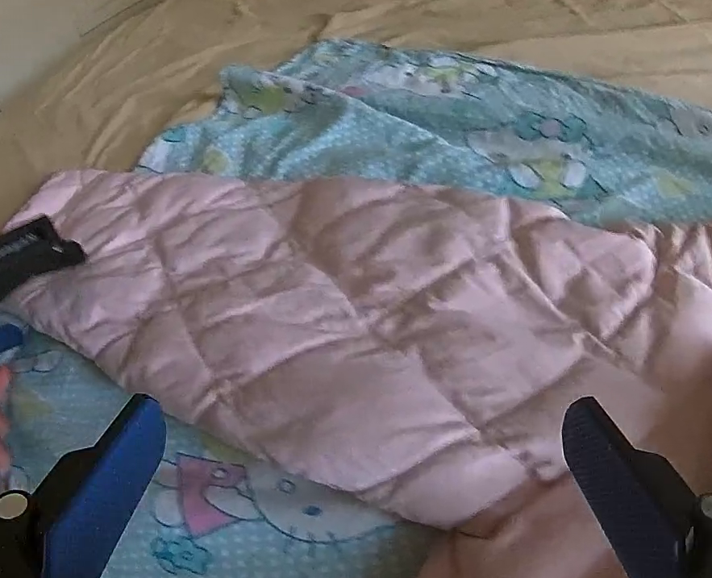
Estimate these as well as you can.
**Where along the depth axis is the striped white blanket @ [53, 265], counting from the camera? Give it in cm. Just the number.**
Not in view

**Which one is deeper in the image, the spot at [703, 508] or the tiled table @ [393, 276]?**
Tiled table not visible

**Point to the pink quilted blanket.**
[352, 317]

